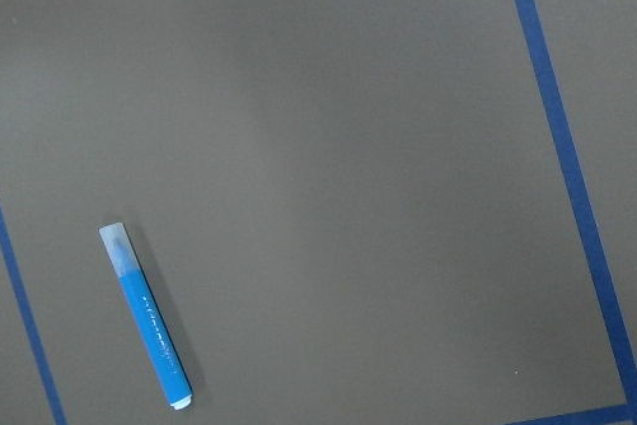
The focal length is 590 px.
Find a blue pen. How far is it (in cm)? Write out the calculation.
Location: (153, 330)
Edges: (110, 225), (184, 407)
Span in the image = sqrt((184 - 110)**2 + (407 - 225)**2) = 196 px
Real span ~ 13.3 cm
Distance = focal length * real span / span in the image = 590 * 13.3 / 196 = 40.0 cm
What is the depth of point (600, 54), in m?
0.323
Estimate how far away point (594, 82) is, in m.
0.325
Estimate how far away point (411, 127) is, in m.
0.352
